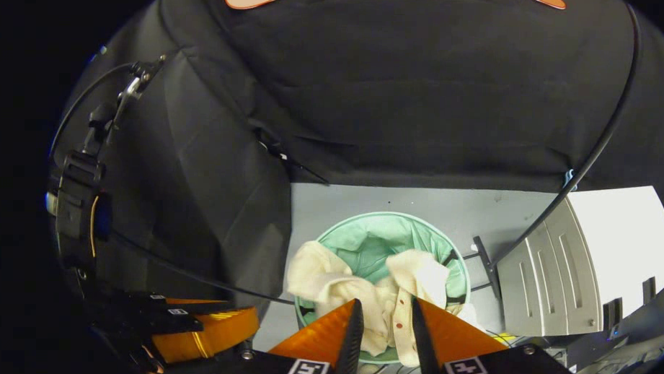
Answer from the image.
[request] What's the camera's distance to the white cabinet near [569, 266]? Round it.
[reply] 28 centimetres
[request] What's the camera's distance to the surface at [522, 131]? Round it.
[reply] 69 centimetres
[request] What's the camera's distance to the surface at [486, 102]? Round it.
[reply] 65 centimetres
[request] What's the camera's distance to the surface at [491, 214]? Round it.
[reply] 99 centimetres
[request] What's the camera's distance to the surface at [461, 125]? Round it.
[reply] 77 centimetres
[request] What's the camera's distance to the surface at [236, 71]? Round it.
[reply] 72 centimetres
